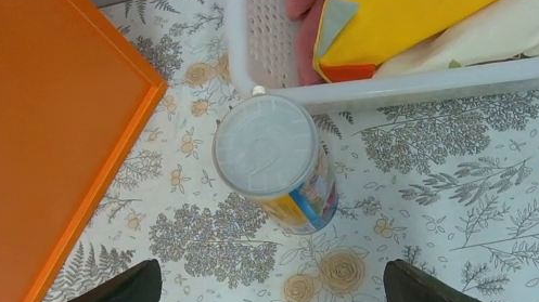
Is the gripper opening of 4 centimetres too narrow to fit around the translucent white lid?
yes
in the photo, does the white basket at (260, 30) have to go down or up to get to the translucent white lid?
down
